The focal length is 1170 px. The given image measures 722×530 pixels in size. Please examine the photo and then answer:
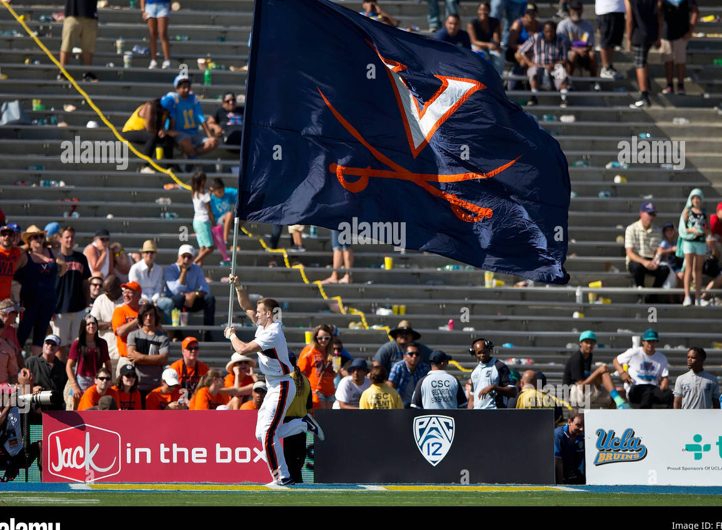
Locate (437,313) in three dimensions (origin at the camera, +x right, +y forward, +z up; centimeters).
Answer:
(123, 1885, -78)

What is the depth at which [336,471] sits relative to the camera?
13.4 meters

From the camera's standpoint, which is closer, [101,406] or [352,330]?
[101,406]

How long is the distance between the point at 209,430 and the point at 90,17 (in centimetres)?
1071

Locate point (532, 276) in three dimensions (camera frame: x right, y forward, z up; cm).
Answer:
(170, 1152, -12)

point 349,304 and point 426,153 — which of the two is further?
point 349,304

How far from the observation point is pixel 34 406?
13.2 metres

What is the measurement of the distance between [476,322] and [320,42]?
8.14 metres

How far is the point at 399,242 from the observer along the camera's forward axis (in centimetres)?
1132

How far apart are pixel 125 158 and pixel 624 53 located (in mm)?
10067

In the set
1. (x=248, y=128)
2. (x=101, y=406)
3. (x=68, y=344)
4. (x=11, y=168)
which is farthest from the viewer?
(x=11, y=168)

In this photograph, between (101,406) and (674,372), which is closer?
(101,406)

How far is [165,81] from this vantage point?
21.7 meters

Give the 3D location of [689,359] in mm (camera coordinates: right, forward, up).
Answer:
(4223, 14963, -1223)

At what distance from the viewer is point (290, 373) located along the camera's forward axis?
12.0 metres

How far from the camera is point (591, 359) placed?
53.3 feet

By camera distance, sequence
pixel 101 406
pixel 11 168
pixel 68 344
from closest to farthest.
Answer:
pixel 101 406 < pixel 68 344 < pixel 11 168

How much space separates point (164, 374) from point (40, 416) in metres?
1.74

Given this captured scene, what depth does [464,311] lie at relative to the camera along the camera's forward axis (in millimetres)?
18752

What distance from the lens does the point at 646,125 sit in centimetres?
2174

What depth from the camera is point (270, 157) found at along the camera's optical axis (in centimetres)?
1127

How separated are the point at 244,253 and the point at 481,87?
7912 mm

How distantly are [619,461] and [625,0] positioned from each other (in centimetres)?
1124
